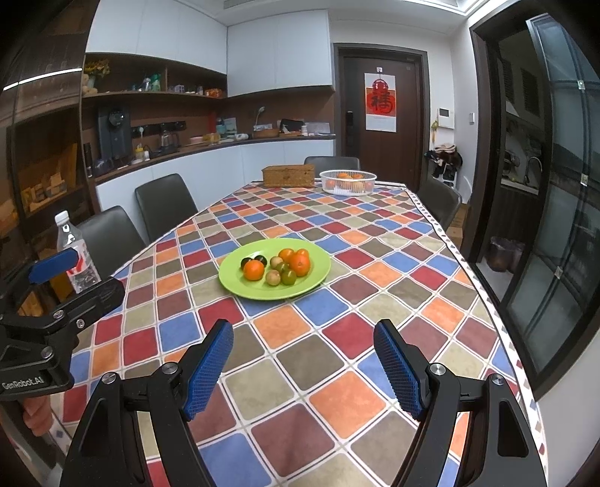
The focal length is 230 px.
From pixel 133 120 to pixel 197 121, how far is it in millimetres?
822

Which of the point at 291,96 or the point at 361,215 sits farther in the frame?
the point at 291,96

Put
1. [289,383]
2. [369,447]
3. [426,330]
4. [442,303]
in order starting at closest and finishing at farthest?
[369,447] < [289,383] < [426,330] < [442,303]

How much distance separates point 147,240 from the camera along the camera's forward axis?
1.062m

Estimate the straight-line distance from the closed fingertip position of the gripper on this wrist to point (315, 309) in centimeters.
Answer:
23.7

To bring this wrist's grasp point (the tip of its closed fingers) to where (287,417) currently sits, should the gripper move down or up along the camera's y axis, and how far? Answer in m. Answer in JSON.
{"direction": "down", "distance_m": 0.136}

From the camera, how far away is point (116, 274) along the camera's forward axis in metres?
0.462

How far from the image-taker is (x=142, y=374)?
0.779 ft

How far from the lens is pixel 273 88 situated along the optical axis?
165.9 cm

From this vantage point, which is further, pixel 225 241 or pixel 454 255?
pixel 225 241

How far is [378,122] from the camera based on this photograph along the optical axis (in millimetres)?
2037

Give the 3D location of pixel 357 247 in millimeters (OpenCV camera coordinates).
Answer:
(127, -25, 537)

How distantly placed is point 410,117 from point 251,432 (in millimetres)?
2693

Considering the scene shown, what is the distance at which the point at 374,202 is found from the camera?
0.858 metres

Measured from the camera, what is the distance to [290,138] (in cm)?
191.1

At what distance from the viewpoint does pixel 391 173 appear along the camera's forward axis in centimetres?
228.9

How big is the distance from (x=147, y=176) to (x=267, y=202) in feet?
2.534

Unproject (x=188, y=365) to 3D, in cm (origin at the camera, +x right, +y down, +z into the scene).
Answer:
(-4.6, 4.2, 7.7)

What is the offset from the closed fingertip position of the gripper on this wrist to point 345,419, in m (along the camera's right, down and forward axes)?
(0.045, 0.137, 0.073)

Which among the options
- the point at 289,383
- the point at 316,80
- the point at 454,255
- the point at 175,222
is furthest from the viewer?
the point at 316,80

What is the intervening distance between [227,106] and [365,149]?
1.588 meters

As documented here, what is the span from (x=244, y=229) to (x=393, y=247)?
1.348 ft

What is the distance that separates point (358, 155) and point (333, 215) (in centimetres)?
189.2

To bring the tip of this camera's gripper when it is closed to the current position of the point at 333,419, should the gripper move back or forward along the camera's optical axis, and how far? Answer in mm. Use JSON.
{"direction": "forward", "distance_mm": 75}

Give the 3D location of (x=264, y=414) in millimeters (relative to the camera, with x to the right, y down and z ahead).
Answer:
(-43, 172, 211)

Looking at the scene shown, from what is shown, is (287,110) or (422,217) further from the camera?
(287,110)

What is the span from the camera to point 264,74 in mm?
1596
